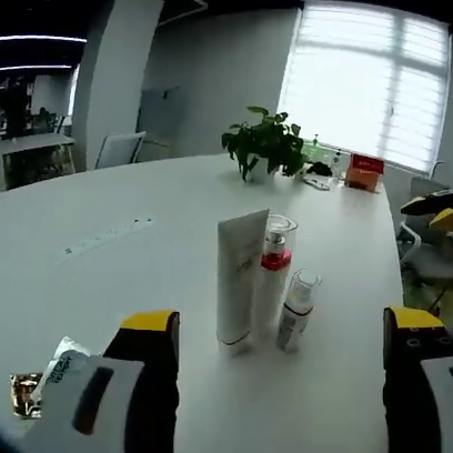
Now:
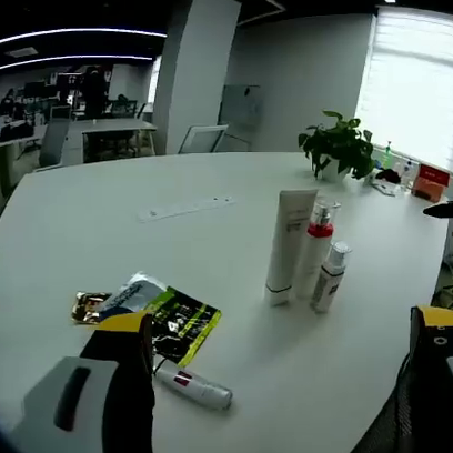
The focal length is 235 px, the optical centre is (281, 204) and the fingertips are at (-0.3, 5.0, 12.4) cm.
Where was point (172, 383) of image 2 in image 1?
out of view
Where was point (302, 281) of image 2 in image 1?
[262, 319]
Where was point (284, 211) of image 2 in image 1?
[229, 248]
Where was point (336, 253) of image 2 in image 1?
[302, 288]
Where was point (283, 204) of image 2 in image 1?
[226, 239]
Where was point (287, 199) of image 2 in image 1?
[230, 231]
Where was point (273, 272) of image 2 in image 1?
[225, 323]
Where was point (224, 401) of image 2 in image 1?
out of view
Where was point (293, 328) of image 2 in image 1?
[261, 377]
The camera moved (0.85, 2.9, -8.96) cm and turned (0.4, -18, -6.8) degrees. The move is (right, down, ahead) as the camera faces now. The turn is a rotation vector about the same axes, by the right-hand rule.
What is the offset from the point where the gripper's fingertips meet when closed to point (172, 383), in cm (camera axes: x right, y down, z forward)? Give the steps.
In image 1: out of view, so can't triangulate
Depth ≈ 17.0 cm
Right of the camera ≈ -11.4 cm
Down from the camera ≈ 18.5 cm
From the fingertips = (right, down, depth) - fingertips = (-11.4, 18.5, 17.0) - (-0.3, 5.0, 12.4) = (-11.1, 13.5, 4.6) cm
Between the fingers? no
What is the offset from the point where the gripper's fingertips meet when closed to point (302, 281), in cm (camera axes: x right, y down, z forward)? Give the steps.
In image 1: (262, 319)
Lens distortion: too large to triangulate
Depth ≈ 36.3 cm
Right of the camera ≈ 3.3 cm
Down from the camera ≈ 12.3 cm
From the fingertips = (right, down, depth) - fingertips = (3.3, 12.3, 36.3) - (-0.3, 5.0, 12.4) = (3.6, 7.3, 23.9) cm
Between the fingers? no
